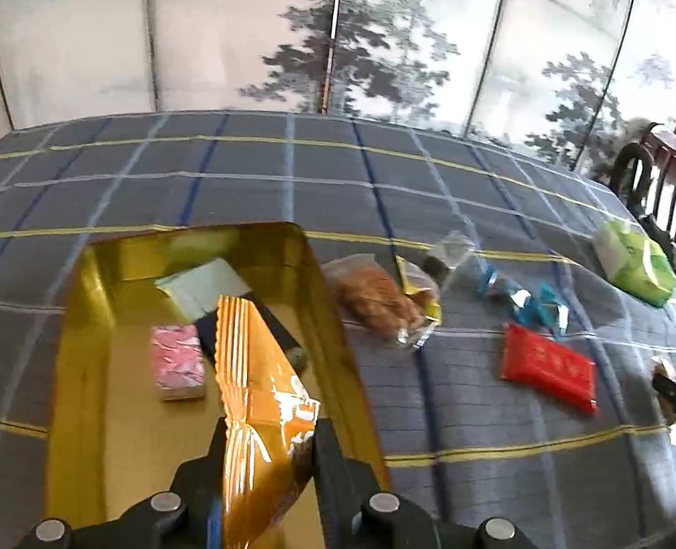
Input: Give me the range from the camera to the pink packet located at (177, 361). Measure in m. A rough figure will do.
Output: Close to 0.23 metres.
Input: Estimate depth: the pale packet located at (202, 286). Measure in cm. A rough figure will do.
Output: Estimated at 29 centimetres.
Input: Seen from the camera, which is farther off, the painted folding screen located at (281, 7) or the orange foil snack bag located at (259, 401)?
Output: That would be the painted folding screen.
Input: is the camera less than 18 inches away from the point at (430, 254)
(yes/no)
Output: Yes
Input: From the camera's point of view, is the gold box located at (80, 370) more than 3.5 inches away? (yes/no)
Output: Yes
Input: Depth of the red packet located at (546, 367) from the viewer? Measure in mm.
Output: Around 302 millimetres.
